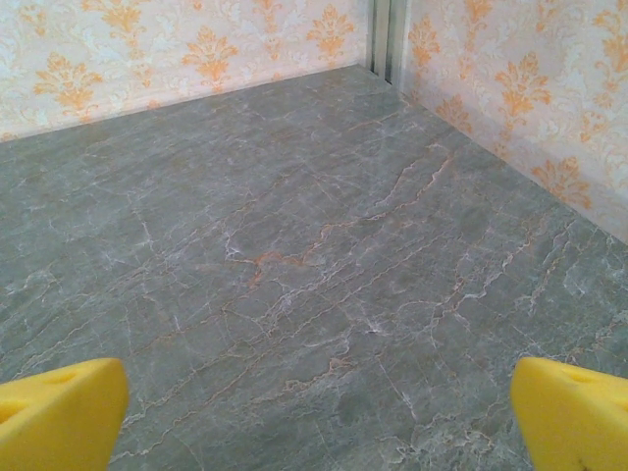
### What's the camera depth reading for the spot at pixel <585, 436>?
The spot at pixel <585, 436> sits about 7.0cm away.

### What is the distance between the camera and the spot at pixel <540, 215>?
Its depth is about 25.5cm.

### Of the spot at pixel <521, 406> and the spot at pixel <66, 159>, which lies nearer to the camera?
The spot at pixel <521, 406>, by the look of it.

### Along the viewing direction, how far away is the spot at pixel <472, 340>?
Somewhere near 19.1cm.

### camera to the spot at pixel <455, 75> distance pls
Depth: 39.5cm.

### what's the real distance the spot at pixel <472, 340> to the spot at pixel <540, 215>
Looks like 11.6cm.

